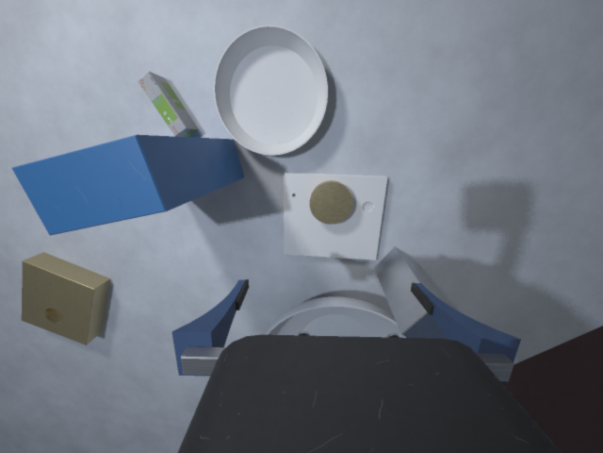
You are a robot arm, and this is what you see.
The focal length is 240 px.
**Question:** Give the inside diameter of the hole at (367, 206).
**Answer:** 1.3 centimeters.

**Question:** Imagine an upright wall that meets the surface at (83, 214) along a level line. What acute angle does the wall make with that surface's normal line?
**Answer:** 0°.

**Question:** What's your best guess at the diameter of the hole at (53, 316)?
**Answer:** 2.7 centimeters.

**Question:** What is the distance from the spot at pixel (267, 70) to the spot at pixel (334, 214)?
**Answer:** 16.6 centimeters.

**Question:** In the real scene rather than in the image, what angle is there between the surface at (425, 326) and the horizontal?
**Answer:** 0°.

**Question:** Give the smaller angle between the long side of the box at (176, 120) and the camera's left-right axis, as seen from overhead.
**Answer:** 59°.

